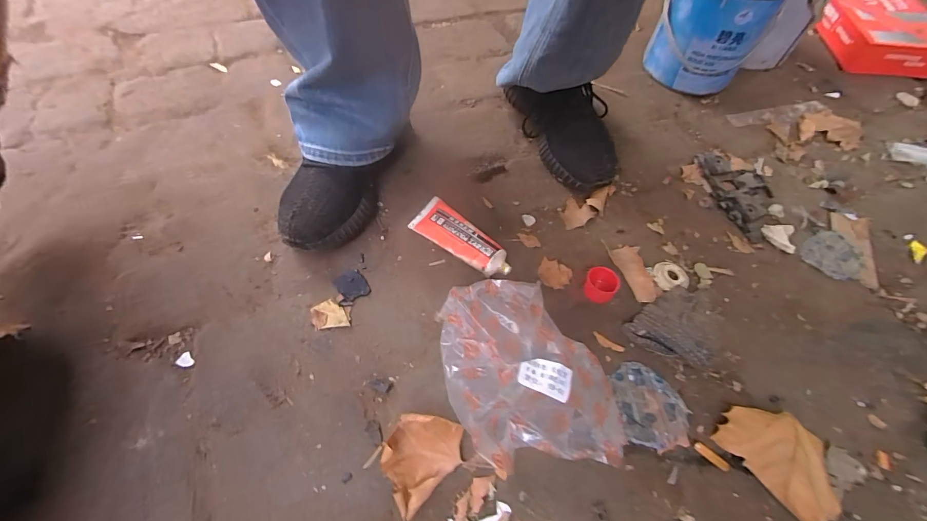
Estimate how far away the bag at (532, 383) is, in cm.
37.8
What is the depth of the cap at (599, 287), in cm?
45.4
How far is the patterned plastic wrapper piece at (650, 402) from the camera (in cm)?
39.0
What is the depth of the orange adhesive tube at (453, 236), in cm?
47.6
